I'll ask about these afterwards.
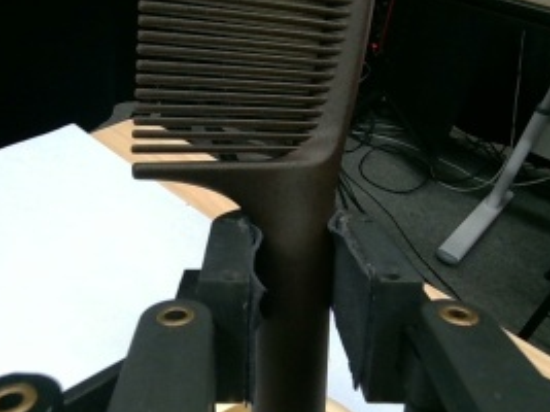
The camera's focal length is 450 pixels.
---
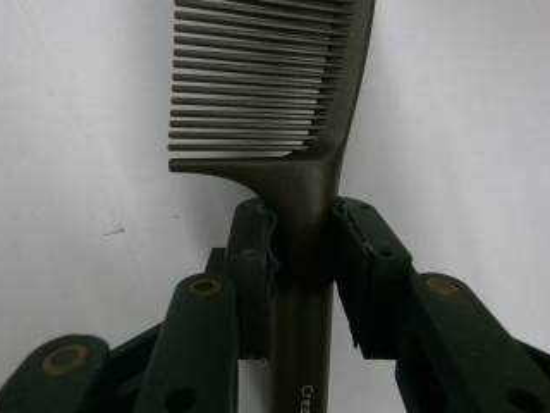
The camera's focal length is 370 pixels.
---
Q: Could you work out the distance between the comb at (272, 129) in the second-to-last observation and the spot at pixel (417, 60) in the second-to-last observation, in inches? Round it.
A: Best guess: 69 inches.
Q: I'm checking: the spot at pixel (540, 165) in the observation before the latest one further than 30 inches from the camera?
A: Yes.
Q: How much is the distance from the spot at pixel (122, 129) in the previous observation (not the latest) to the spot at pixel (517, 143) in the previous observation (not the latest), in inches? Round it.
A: Estimated: 51 inches.
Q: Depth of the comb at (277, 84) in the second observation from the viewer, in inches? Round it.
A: The camera is 4 inches from the comb at (277, 84) in the second observation.
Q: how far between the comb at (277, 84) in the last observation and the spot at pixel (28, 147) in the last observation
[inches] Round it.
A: ~3 inches
